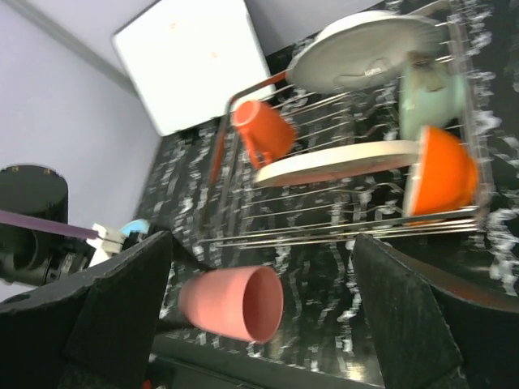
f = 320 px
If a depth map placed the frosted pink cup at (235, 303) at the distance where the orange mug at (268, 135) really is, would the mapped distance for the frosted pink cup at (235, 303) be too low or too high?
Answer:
too high
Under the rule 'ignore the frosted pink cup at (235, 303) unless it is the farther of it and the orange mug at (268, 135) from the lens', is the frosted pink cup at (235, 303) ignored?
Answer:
yes
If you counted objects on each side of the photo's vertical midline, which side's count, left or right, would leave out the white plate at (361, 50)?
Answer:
left
